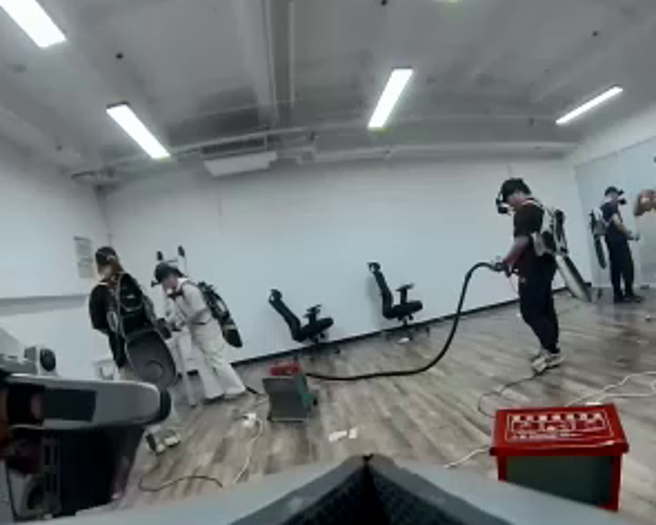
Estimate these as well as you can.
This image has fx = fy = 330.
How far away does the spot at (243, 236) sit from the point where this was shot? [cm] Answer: 490.2
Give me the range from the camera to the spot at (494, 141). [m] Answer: 4.914
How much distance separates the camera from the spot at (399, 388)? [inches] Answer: 106.8
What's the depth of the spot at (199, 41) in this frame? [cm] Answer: 289.5
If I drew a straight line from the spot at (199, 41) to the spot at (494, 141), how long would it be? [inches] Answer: 173.1
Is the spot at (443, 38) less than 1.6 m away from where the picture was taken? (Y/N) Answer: N
